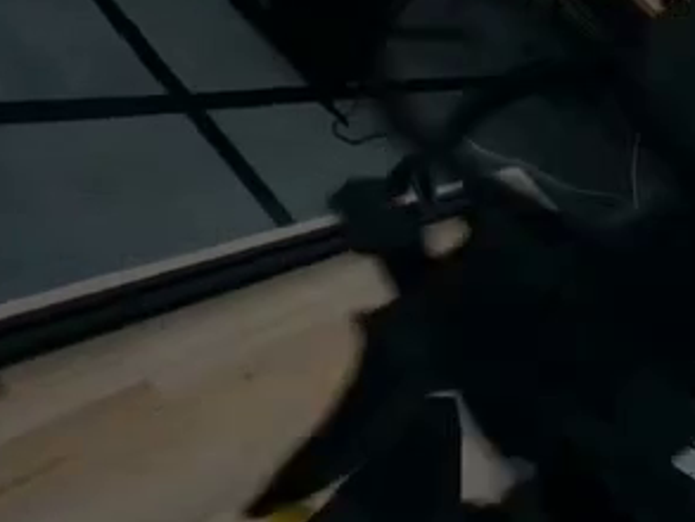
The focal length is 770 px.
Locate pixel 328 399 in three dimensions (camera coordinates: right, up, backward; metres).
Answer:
(-0.012, -0.099, -0.545)

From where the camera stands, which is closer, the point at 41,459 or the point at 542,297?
the point at 542,297

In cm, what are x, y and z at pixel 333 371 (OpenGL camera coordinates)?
(-0.9, -8.1, -56.6)

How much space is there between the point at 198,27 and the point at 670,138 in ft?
8.560

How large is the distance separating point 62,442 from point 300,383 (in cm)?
16.6

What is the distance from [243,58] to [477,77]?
4.155 feet

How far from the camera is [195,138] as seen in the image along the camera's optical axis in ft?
7.201

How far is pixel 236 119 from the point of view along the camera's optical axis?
7.715 ft

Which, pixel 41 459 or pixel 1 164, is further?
pixel 1 164

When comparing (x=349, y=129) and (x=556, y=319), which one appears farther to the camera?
(x=349, y=129)

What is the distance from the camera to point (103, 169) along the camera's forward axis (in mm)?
1926

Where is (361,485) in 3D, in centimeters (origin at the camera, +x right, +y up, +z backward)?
(0.2, -2.2, -7.5)

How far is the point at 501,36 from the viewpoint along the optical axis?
3978 mm

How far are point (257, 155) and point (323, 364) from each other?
5.814 feet

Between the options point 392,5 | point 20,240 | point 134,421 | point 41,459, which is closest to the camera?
point 41,459

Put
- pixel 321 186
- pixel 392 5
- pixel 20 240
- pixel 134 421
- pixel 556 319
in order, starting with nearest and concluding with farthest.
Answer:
pixel 556 319 < pixel 134 421 < pixel 20 240 < pixel 321 186 < pixel 392 5

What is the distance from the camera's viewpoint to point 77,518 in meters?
0.405

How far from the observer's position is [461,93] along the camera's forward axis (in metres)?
3.303

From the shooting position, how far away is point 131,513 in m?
0.419

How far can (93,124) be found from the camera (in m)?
2.018

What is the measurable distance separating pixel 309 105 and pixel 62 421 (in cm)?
227.3

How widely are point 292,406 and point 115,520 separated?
0.478 feet

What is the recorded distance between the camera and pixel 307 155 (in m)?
2.412
